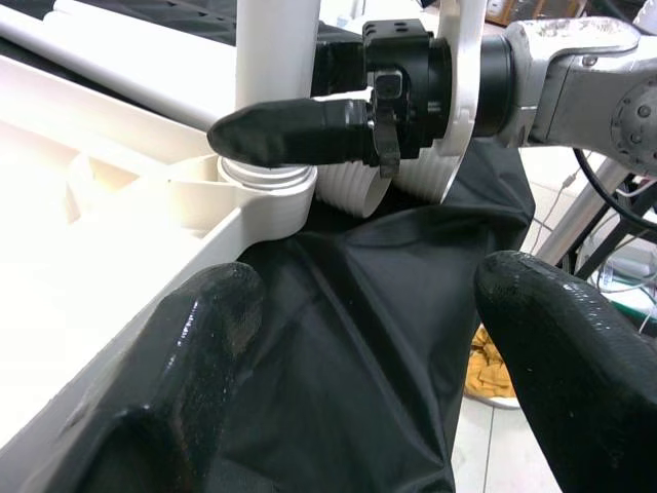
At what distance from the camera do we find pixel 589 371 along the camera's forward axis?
6.2 cm

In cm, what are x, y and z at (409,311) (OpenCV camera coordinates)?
(3.8, 3.4, 20.4)

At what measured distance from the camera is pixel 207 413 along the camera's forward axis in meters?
0.065

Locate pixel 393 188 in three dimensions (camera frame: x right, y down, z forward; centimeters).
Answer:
(4.1, -3.7, 28.3)

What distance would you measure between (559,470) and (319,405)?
0.110m

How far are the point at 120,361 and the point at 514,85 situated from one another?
182 mm

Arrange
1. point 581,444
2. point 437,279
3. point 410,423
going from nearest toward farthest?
point 581,444 → point 410,423 → point 437,279

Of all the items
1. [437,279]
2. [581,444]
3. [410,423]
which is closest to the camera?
[581,444]

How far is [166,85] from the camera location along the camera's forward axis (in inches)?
10.96

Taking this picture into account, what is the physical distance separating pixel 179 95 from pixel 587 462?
0.928 feet

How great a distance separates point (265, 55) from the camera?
180 millimetres

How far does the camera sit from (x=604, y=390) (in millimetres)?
59

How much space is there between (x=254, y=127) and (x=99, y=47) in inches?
8.61

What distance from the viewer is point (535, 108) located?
0.181m

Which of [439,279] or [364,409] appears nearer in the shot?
[364,409]

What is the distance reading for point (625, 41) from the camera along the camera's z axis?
0.167 meters

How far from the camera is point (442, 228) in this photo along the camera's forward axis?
10.09 inches

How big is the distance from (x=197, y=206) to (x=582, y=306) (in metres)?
0.176

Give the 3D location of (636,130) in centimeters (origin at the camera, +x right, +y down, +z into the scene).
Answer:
(12.8, -4.7, 17.3)

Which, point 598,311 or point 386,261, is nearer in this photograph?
point 598,311

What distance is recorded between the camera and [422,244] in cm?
24.4

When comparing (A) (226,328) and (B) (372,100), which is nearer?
(A) (226,328)
